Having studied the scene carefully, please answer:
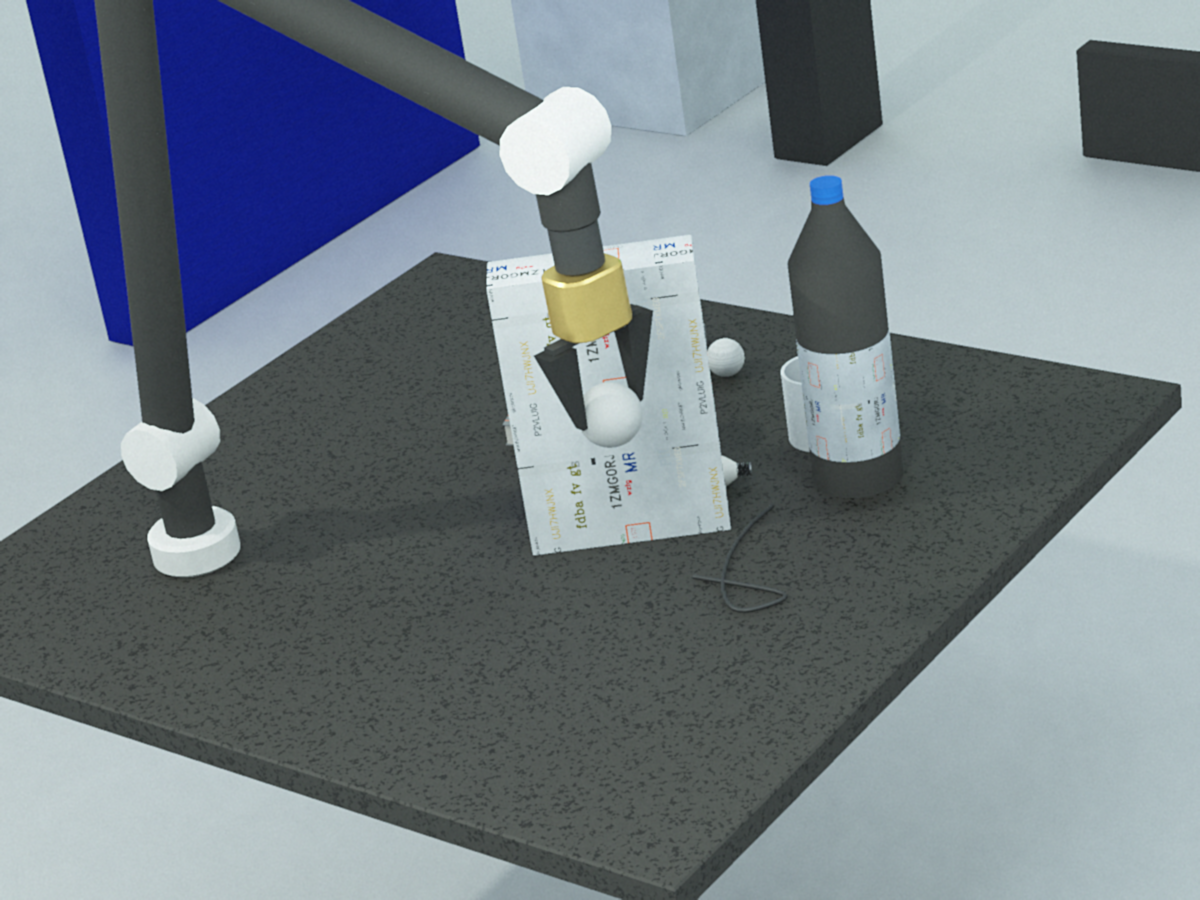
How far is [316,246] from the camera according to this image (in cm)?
505.7

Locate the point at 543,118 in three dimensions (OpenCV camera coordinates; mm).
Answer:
(-46, -269, 2338)

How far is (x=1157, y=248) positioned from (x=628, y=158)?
1.072 meters

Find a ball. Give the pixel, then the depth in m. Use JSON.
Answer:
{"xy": [725, 357], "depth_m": 2.998}

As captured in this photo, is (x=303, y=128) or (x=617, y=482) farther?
(x=303, y=128)

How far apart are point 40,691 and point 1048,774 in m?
1.285

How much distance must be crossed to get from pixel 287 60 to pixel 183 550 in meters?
2.260

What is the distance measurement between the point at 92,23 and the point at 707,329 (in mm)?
1760

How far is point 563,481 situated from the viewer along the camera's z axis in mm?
2712

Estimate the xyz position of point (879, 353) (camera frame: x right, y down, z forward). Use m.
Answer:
(0.262, -0.090, 2.702)

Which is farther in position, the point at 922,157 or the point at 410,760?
the point at 922,157

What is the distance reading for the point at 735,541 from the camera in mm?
2712

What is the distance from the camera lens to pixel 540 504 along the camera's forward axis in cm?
272.3

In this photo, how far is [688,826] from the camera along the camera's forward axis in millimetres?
2330

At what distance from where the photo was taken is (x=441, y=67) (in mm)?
2382

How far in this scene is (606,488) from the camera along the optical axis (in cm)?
271.6

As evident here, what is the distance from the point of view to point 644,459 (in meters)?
2.702

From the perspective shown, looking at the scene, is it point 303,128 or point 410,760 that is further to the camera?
point 303,128
